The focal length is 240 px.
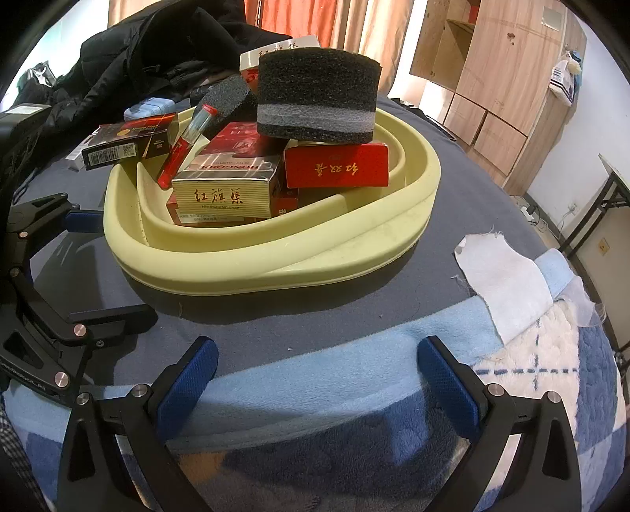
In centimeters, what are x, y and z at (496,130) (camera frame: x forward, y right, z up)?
(119.1, 126.2, 104.6)

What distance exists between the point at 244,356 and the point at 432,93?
252.9cm

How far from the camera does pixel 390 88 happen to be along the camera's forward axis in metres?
1.815

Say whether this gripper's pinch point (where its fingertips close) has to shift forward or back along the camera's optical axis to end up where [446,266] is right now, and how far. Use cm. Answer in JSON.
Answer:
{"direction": "forward", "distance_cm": 2.9}

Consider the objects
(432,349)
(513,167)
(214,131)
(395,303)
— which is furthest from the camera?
(513,167)

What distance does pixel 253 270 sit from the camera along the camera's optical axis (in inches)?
4.02

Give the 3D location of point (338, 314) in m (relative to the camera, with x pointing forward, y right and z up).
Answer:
(0.137, 0.011, -0.021)

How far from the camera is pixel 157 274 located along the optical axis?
99 mm

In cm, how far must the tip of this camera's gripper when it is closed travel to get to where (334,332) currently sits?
0.9

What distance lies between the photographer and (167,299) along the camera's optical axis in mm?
135

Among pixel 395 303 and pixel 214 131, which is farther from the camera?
pixel 214 131

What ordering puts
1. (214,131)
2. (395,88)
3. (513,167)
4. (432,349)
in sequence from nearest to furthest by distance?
(432,349), (214,131), (513,167), (395,88)

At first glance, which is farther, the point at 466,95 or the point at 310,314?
the point at 466,95

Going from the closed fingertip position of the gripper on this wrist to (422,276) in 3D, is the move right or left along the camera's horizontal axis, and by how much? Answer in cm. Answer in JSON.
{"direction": "right", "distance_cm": 6.7}

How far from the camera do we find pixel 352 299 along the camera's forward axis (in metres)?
0.143

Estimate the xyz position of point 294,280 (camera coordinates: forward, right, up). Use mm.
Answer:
(109, -11, -2)

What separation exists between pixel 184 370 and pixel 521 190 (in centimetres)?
226.3

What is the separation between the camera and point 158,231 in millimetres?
132

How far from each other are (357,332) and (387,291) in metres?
0.033

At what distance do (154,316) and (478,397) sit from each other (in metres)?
0.168

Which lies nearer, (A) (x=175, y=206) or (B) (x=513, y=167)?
(A) (x=175, y=206)

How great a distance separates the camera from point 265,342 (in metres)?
0.126

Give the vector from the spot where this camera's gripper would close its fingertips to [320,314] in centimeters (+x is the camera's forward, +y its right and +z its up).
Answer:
(0.8, 0.0, 1.5)

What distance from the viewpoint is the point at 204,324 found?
0.129 m

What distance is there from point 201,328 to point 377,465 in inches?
4.70

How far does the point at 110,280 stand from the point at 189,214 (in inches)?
3.34

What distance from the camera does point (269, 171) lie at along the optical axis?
0.131 m
